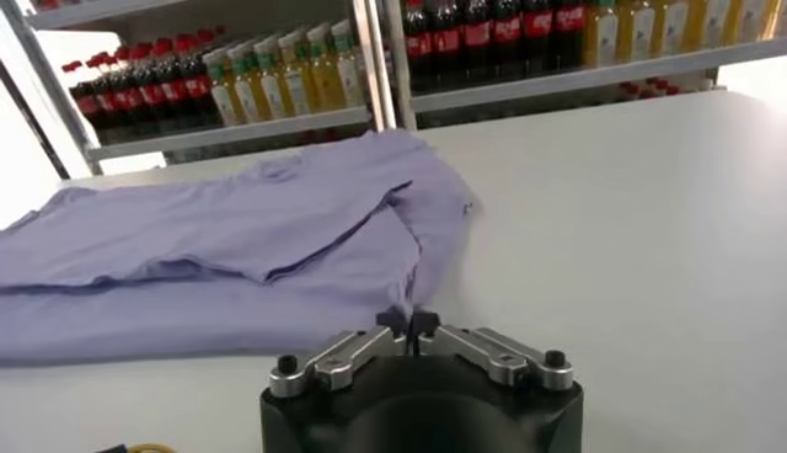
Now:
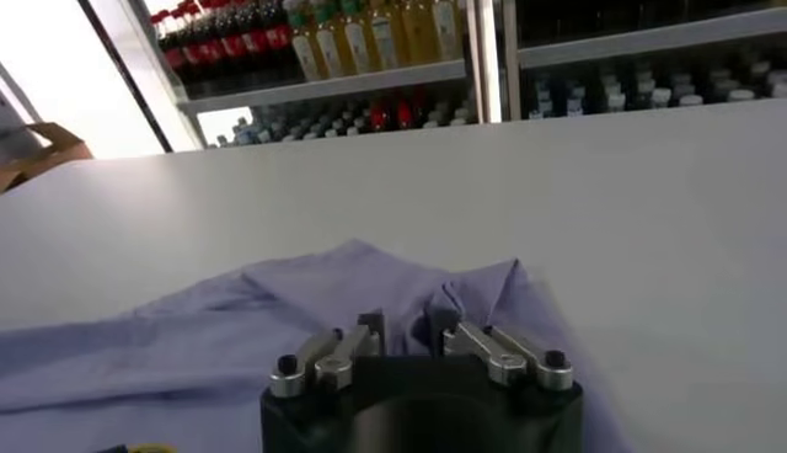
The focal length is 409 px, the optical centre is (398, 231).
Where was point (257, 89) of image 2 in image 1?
[173, 134]
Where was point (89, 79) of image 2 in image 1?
out of view
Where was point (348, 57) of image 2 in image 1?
[264, 104]
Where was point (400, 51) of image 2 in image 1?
[311, 100]
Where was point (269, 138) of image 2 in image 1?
hidden
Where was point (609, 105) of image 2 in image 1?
hidden
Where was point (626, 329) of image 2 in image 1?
[457, 222]
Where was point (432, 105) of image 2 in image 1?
hidden
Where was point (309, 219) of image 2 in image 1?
[240, 201]
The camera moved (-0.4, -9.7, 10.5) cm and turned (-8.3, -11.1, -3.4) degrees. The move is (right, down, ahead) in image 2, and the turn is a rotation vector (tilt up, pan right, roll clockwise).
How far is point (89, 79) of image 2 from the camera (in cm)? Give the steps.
Match in image 1: out of view, so can't triangulate
Estimated depth: about 212.3 cm
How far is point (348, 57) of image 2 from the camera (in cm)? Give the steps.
Match in image 1: (264, 104)
Lens distortion: small
Without the rotation = (264, 104) rotated by (8.3, 11.1, 3.4) degrees = (352, 37)
Parallax in y = 37 - 57 = -20 px
Pixels from centre = 37 - 231 = -194 px
Depth = (focal length * move down - pixels from centre * move ahead) / parallax = (409 * (-9.7) - (-194) * 10.5) / (-20) = (-3967.3 - (-2037)) / (-20) = -1930.3 / (-20) = 96.5 cm
